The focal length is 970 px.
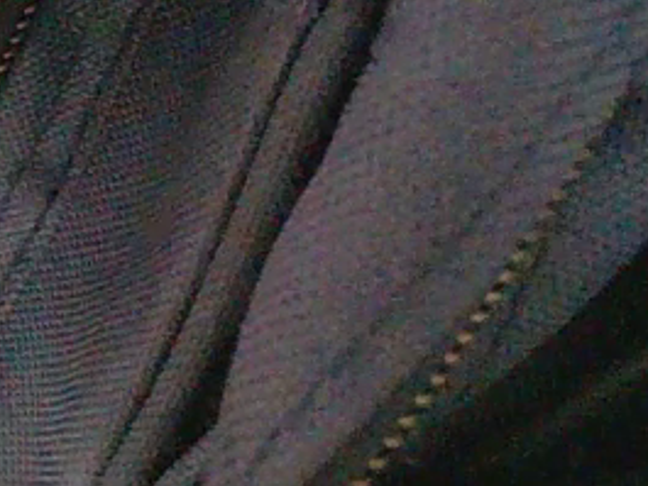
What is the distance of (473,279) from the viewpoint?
0.301ft

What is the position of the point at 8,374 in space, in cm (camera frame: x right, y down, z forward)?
(-5.1, 2.2, 15.3)

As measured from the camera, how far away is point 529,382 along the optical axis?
0.430 feet

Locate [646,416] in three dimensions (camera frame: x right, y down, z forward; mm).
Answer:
(41, 22, 132)

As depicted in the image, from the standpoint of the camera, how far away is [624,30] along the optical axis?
87 mm

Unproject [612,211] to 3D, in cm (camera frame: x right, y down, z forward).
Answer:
(3.1, -0.4, 11.1)

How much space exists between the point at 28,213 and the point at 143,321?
24 millimetres

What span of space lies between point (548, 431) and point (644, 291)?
0.022m

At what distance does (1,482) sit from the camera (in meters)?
0.160

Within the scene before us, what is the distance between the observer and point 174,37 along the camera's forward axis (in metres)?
0.129

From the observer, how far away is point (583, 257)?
112mm

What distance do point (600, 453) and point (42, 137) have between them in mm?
88

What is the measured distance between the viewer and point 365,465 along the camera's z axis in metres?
0.094

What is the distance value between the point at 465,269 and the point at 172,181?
0.054m

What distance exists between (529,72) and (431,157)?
0.038 ft

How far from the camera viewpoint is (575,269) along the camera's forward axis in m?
0.113

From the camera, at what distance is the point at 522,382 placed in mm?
131
